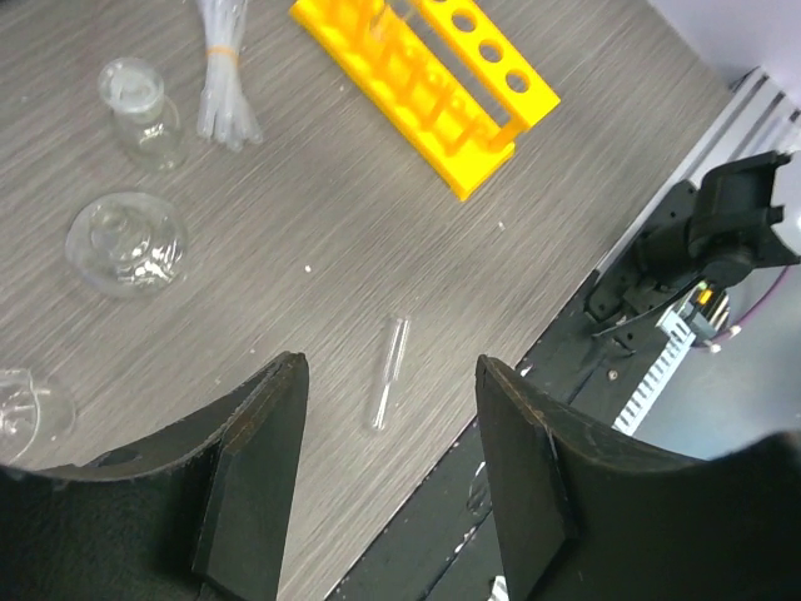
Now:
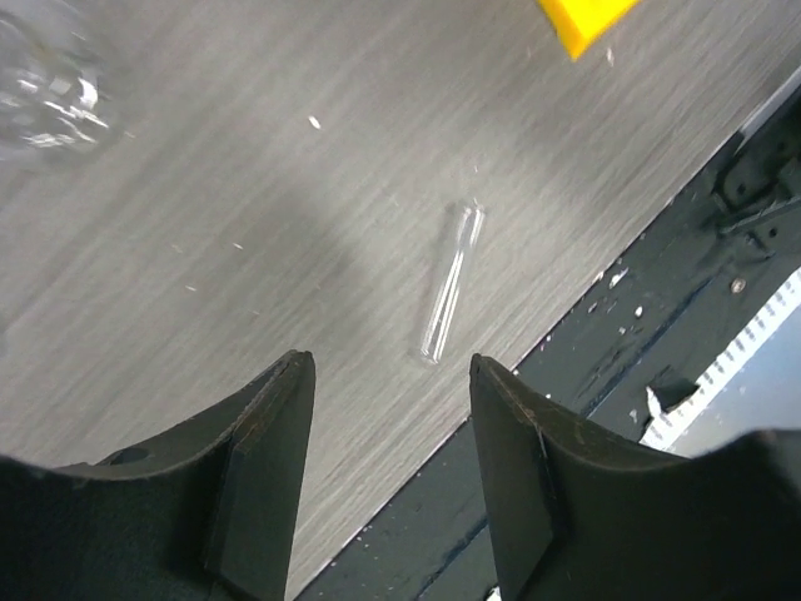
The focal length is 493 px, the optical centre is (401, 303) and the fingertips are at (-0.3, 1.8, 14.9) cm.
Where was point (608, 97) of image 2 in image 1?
[503, 250]
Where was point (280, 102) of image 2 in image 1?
[284, 256]
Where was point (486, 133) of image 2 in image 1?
[422, 273]
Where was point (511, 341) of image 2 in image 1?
[451, 419]
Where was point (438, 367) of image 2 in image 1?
[397, 439]
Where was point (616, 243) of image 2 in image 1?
[521, 346]
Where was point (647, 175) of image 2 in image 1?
[537, 299]
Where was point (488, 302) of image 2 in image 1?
[432, 390]
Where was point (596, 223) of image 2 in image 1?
[505, 332]
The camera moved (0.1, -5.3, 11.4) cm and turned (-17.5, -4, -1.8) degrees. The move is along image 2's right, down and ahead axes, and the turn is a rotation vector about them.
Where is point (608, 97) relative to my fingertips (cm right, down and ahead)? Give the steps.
Match in image 1: (503, 250)
Lens distortion: small
Corrected for the turn = (503, 250) rotated by (17.5, 4, 1.8) degrees = (554, 89)
Disparity in x = 554 − 608 = -54 px
Pixels from centre = 554 − 401 = 153 px
Depth = (focal length × move right − pixels from centre × move ahead) ÷ disparity = (493 × 0.1 − 153 × 11.4) ÷ (-54) = (49.3 − 1744.2) ÷ (-54) = -1694.9 ÷ (-54) = 31.4 cm
Right of the camera ≈ 13.3 cm
Down from the camera ≈ -13.2 cm
Offset = (right, down, depth) − fingertips = (13.3, -13.2, 31.4) − (-0.3, 1.8, 14.9) = (13.6, -15.0, 16.5) cm
Between the fingers? no
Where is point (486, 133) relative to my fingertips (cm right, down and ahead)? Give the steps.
Match in image 1: (422, 273)
Lens distortion: small
Corrected for the turn = (422, 273) rotated by (17.5, 4, 1.8) degrees = (463, 115)
Disparity in x = 463 − 486 = -23 px
Pixels from centre = 463 − 401 = 62 px
Depth = (focal length × move right − pixels from centre × move ahead) ÷ disparity = (493 × 0.1 − 62 × 11.4) ÷ (-23) = (49.3 − 706.8) ÷ (-23) = -657.5 ÷ (-23) = 28.6 cm
Right of the camera = (x − centre x) × depth ÷ focal length = (486 − 401) × 28.6 ÷ 493 = 4.9 cm
Down from the camera = (y − centre y) × depth ÷ focal length = (133 − 303) × 28.6 ÷ 493 = -9.9 cm
Offset = (right, down, depth) − fingertips = (4.9, -9.9, 28.6) − (-0.3, 1.8, 14.9) = (5.2, -11.7, 13.7) cm
Between the fingers? no
